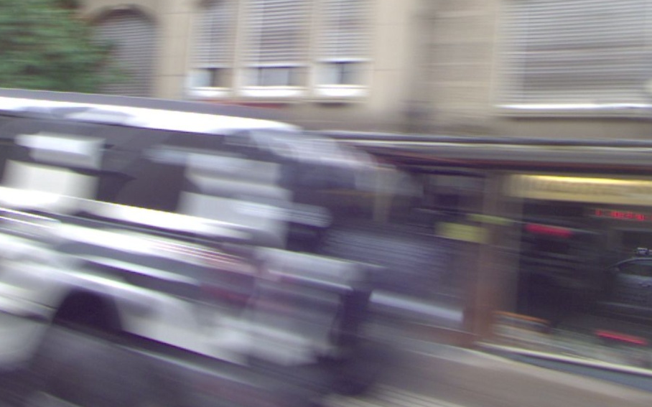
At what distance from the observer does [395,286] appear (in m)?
3.25

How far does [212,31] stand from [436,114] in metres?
3.87

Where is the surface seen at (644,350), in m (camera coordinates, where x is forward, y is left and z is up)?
(8.21, -3.58, -1.59)

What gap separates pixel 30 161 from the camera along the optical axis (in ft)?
12.8

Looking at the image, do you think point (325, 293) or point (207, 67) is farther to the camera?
point (207, 67)

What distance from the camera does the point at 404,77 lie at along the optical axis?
986 cm

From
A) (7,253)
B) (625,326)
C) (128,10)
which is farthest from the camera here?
(128,10)

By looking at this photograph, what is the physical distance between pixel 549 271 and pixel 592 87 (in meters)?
2.46

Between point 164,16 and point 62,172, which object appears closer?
point 62,172

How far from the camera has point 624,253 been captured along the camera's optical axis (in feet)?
29.3

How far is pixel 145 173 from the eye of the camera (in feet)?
9.91

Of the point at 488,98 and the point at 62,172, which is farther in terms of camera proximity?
the point at 488,98

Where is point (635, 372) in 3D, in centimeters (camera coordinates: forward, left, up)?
(770, -326, -172)

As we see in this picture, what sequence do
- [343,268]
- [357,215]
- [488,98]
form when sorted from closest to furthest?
[343,268] → [357,215] → [488,98]

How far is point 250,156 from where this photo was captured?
2977 millimetres

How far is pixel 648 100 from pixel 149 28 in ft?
29.0

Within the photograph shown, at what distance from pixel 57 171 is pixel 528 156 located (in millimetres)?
5509

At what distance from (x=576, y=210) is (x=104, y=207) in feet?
24.2

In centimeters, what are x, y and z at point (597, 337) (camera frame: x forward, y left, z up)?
(899, -335, -159)

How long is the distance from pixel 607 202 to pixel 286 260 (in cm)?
595

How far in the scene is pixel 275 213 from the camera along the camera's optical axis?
10.4 feet

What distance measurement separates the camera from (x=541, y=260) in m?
9.36

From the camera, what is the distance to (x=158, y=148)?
3.15m
